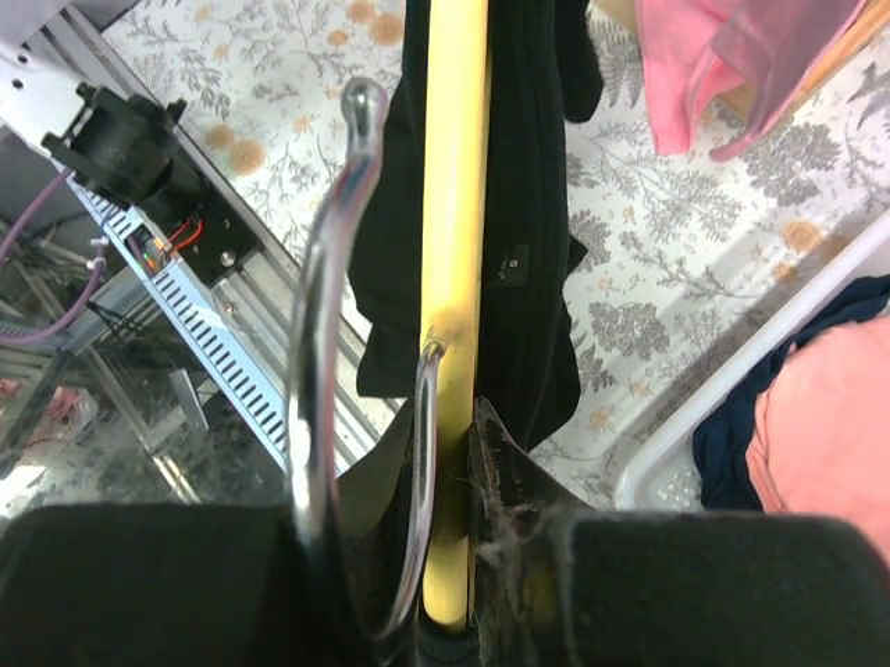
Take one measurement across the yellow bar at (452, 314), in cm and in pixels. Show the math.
Physical span ≈ 1.2 cm
Edge pixels: (421, 313), (477, 315)
Span in pixels = sqrt((477 - 421)^2 + (315 - 313)^2) = 56 px
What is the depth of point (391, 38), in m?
0.572
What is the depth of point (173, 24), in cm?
61.1
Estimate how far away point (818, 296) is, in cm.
36.9
